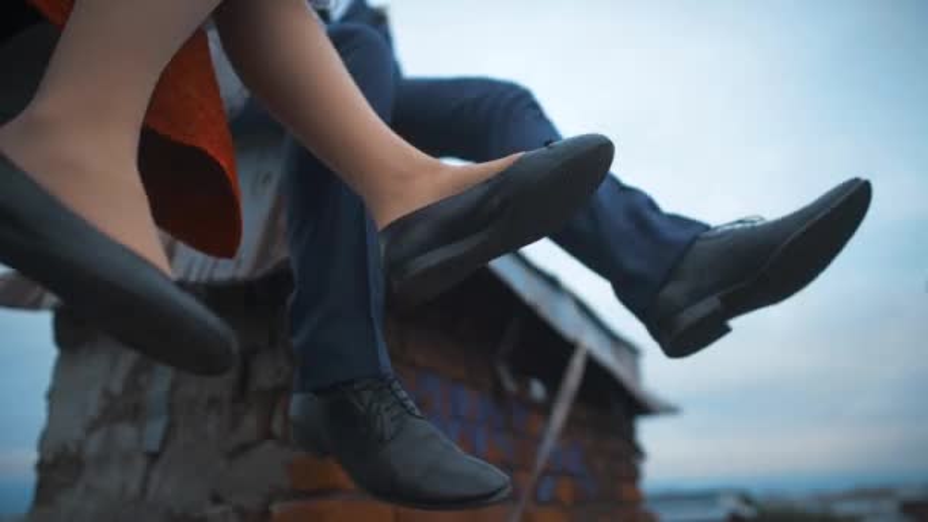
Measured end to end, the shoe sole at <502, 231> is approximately 23.4 cm.
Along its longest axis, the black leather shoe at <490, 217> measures 22.6 cm.
